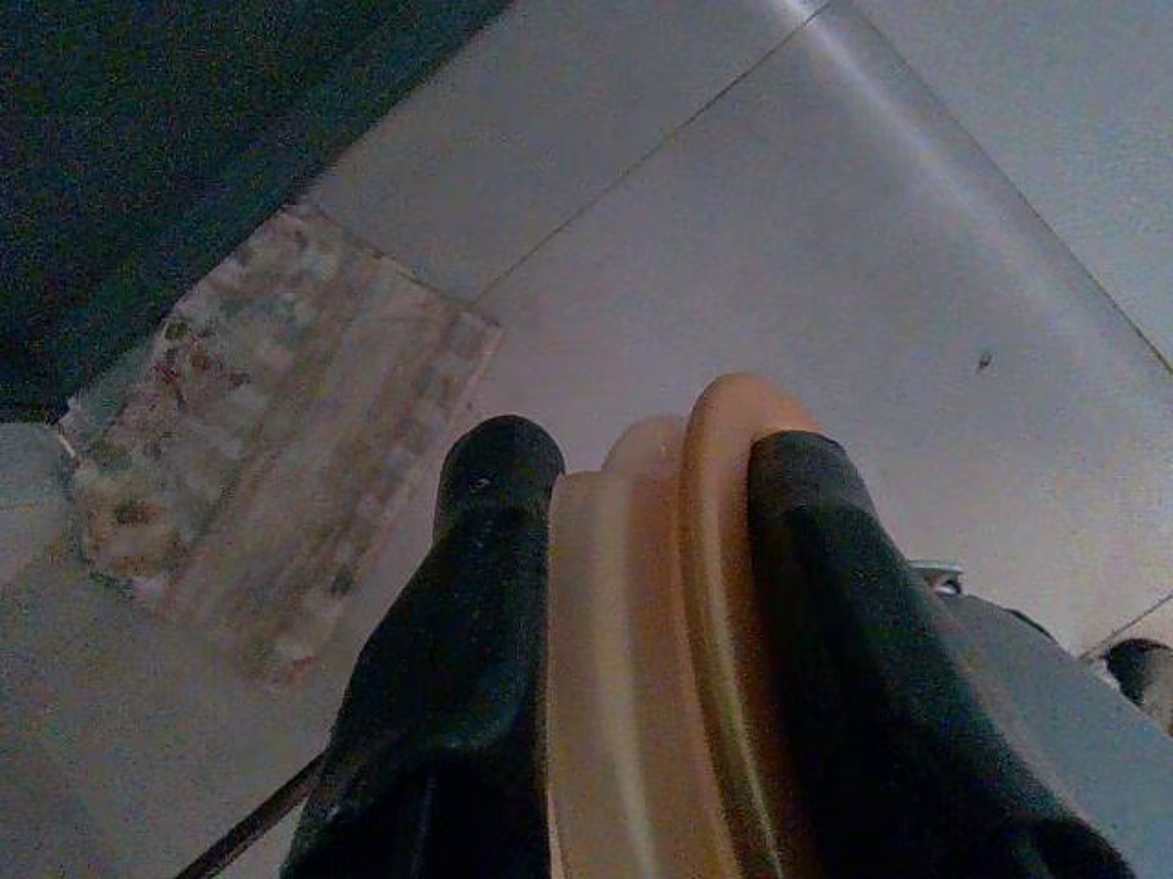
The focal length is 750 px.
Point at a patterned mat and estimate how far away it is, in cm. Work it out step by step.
Location: (275, 442)
Edge pixels: (148, 606), (375, 254)
Size in the image = √((375 - 148)² + (606 - 254)²) = 419 px
True size ≈ 42.3 cm
Depth = focal length × true size / size in the image = 750 × 42.3 / 419 = 75.7 cm
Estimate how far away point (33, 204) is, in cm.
57.4
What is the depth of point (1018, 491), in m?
0.651
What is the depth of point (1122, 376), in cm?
63.8
